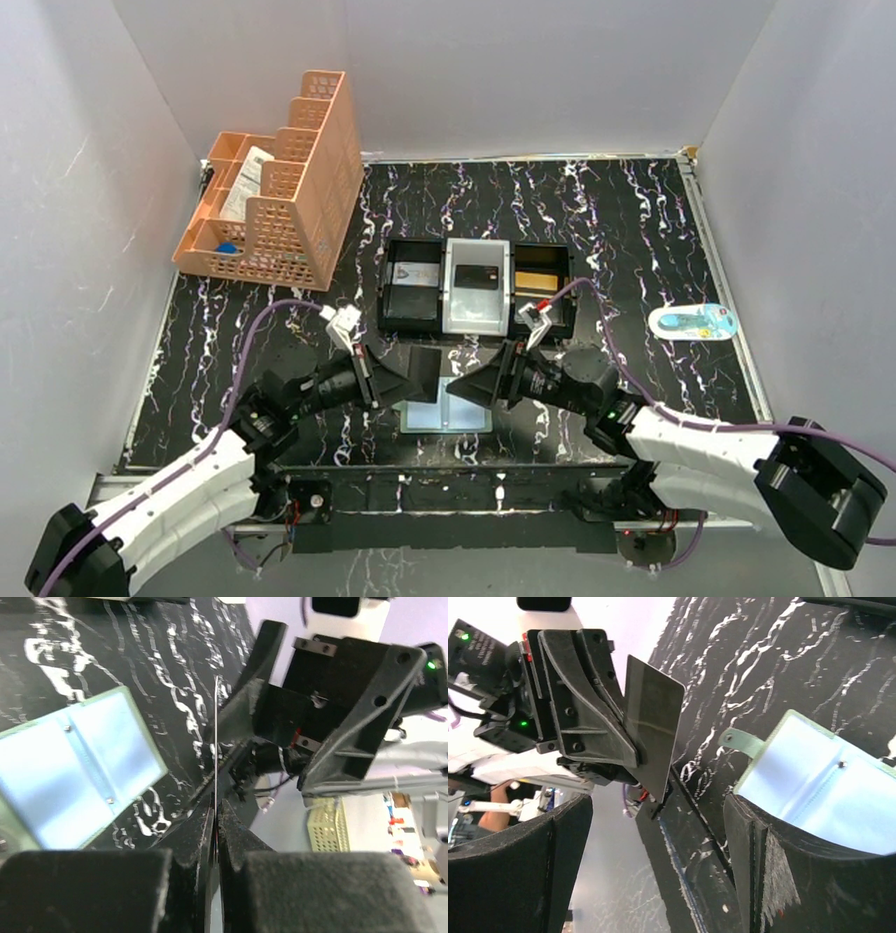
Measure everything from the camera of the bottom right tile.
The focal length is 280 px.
**how far ahead along the gripper direction is the thin dark card at (652, 726)
(in inches) Round it. Number only.**
2

